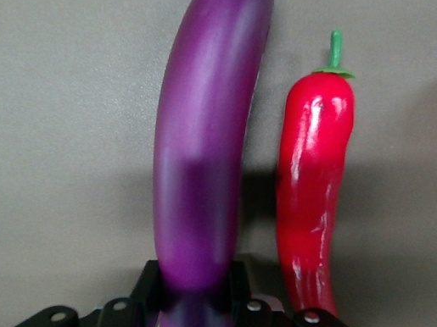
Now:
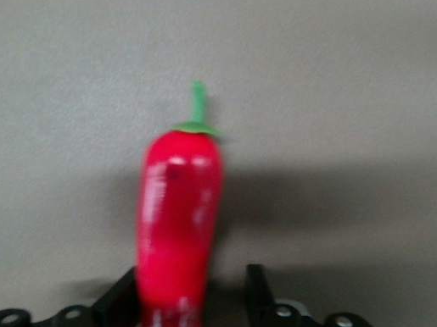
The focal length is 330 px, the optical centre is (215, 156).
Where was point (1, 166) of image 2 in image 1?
[149, 105]
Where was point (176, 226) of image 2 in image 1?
[320, 154]
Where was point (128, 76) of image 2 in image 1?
hidden
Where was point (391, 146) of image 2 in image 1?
out of view
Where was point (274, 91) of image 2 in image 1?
[393, 44]
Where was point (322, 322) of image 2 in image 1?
on the gripper
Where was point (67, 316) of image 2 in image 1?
on the gripper
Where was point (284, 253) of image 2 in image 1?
[396, 192]
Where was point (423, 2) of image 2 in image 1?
out of view
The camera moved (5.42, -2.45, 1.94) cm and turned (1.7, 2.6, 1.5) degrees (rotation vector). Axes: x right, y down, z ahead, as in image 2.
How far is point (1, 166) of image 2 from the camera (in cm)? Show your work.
In image 1: (149, 105)
Lens distortion: small
Without the rotation = (149, 105) rotated by (-1.7, -2.6, -1.5) degrees = (132, 116)
Disparity in x = 132 − 1 = 131 px
Pixels from centre = 132 − 215 = -83 px
Depth = (focal length × move right − pixels from centre × move ahead) / disparity = (330 × 5.42 − (-83) × 1.94) / 131 = (1788.6 − (-161.02)) / 131 = 1949.62 / 131 = 14.9 cm
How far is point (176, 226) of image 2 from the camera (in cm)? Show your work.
In image 1: (320, 154)
Lens distortion: small
Without the rotation = (320, 154) rotated by (-1.7, -2.6, -1.5) degrees = (304, 161)
Disparity in x = 304 − 176 = 128 px
Pixels from centre = 304 − 215 = 89 px
Depth = (focal length × move right − pixels from centre × move ahead) / disparity = (330 × 5.42 − 89 × 1.94) / 128 = (1788.6 − 172.66) / 128 = 1615.94 / 128 = 12.6 cm
